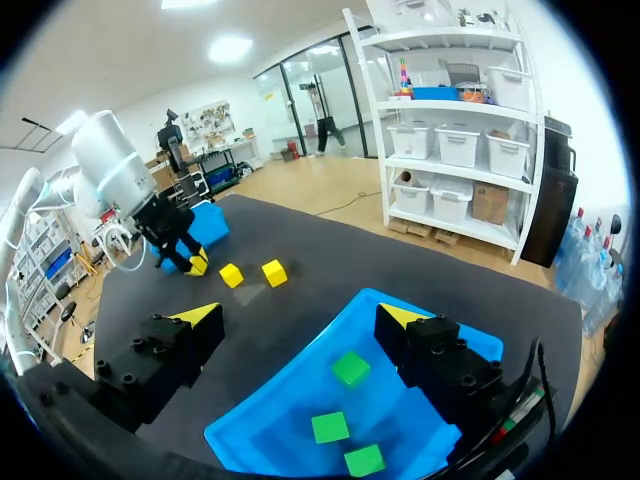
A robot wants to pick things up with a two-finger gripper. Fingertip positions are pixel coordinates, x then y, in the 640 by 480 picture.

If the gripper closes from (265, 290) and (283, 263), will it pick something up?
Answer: Yes

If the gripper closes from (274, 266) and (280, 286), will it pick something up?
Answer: Yes

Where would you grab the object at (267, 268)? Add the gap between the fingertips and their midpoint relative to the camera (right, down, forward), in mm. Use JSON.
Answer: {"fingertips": [[263, 282], [289, 270]], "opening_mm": 52, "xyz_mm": [-54, 77, 367]}

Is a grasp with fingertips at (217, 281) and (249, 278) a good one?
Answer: Yes

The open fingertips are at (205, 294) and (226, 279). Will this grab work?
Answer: No

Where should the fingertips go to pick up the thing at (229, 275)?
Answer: [[222, 286], [243, 271]]

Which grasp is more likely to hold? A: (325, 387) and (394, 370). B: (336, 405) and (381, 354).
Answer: B

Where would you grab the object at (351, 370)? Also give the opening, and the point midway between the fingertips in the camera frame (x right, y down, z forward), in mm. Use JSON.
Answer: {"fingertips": [[338, 396], [369, 355]], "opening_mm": 62, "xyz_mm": [53, 158, 191]}

